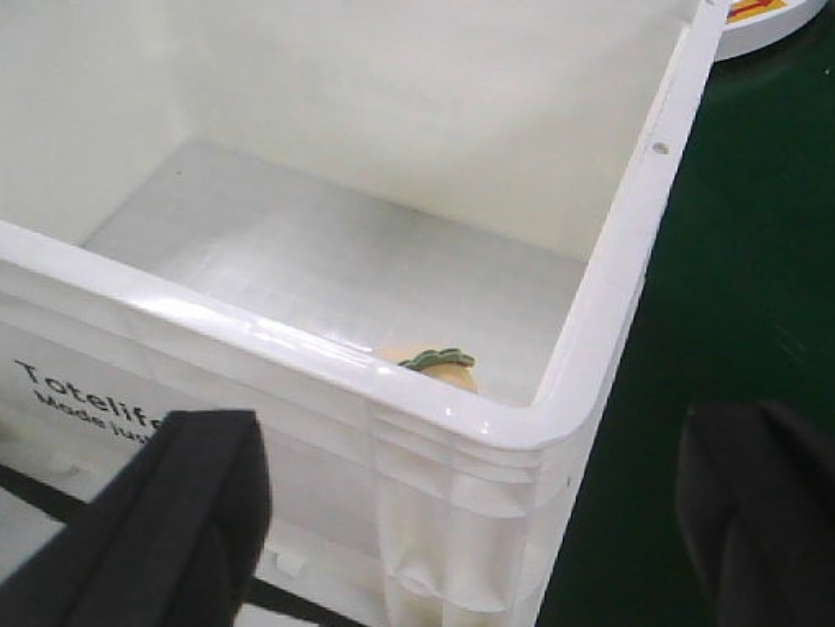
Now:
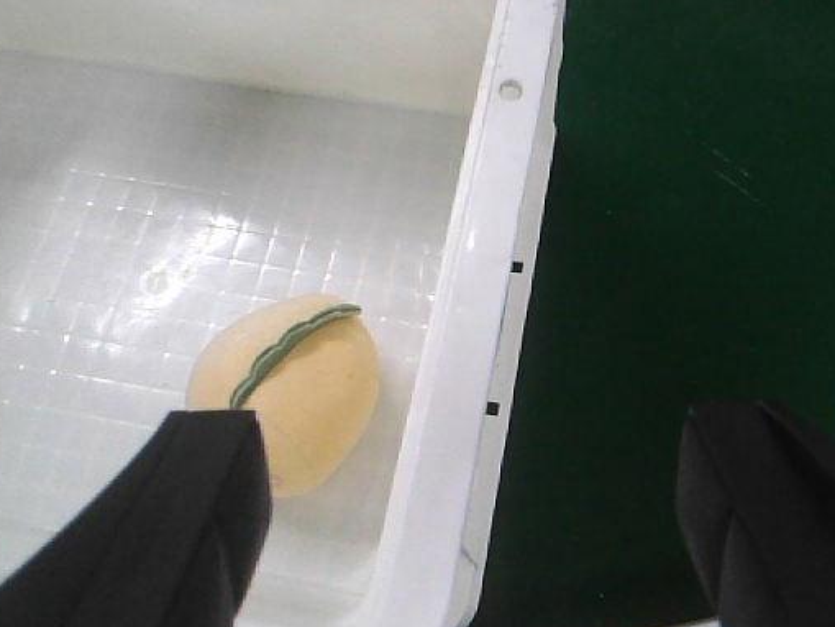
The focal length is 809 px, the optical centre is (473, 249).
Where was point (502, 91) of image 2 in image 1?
[654, 148]
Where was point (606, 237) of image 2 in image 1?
[677, 370]
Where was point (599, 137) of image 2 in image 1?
[680, 294]
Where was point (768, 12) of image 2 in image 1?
[829, 232]
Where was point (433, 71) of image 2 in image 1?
[555, 215]
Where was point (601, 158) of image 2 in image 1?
[679, 310]
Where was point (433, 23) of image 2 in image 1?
[567, 174]
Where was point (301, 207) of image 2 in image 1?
[424, 300]
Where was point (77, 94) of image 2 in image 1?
[267, 188]
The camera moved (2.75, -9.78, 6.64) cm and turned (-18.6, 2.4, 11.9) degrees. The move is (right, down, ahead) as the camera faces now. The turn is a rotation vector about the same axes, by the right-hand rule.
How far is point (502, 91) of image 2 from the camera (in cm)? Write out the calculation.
Match in image 1: (654, 148)
Lens distortion: small
With the camera's turn undone = (654, 148) rotated by (18.6, -2.4, -11.9) degrees = (580, -174)
Disparity in y = -174 − 91 = -265 px
Pixels from centre = -174 − 249 = -423 px
Depth = (focal length × move down − pixels from centre × move ahead) / disparity = (809 × (-9.78) − (-423) × 6.64) / (-265) = (-7912.02 − (-2808.72)) / (-265) = -5103.3 / (-265) = 19.3 cm
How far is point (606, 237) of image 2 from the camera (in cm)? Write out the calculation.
Match in image 1: (677, 370)
Lens distortion: small
With the camera's turn undone = (677, 370) rotated by (18.6, -2.4, -11.9) degrees = (637, 65)
Disparity in y = 65 − 237 = -172 px
Pixels from centre = 65 − 249 = -184 px
Depth = (focal length × move down − pixels from centre × move ahead) / disparity = (809 × (-9.78) − (-184) × 6.64) / (-172) = (-7912.02 − (-1221.76)) / (-172) = -6690.26 / (-172) = 38.9 cm
